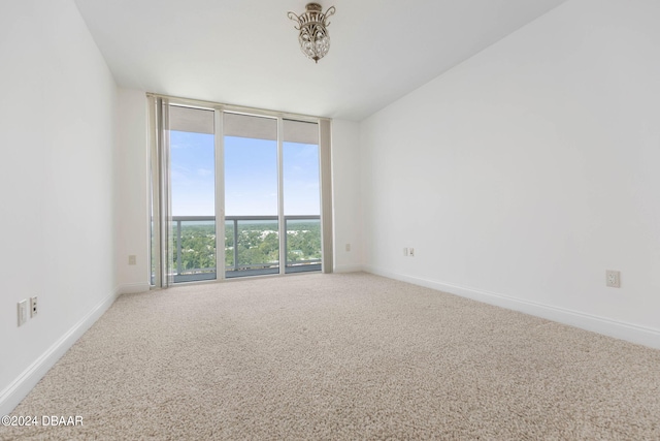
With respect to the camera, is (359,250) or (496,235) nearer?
(496,235)

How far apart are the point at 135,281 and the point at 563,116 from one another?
426 centimetres

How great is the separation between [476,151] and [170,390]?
2.88 meters

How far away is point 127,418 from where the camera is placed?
1.08 metres

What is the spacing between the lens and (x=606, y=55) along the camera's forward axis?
1839mm

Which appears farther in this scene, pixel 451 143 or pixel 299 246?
pixel 299 246

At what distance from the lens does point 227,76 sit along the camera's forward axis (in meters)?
3.04

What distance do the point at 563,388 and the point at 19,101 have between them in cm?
271

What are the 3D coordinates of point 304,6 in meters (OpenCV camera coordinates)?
(-0.18, -1.52, 2.07)

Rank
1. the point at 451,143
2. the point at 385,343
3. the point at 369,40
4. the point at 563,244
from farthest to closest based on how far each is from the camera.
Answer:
the point at 451,143 > the point at 369,40 > the point at 563,244 > the point at 385,343

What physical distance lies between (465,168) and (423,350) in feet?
6.18

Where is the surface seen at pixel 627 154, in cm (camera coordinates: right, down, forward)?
(181, -40, 177)

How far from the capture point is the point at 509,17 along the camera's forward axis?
2.20 metres

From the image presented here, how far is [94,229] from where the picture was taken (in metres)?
2.39

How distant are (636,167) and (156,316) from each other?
348cm

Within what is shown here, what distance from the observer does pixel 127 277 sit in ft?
10.6

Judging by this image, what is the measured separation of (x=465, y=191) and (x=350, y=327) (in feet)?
5.76

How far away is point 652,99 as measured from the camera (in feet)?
5.48

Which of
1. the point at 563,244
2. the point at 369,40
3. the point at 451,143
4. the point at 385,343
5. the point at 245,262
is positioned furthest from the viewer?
the point at 245,262

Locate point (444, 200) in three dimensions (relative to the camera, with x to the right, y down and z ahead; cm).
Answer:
(121, -21, 307)

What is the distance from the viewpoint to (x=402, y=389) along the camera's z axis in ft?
4.07

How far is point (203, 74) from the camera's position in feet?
9.82
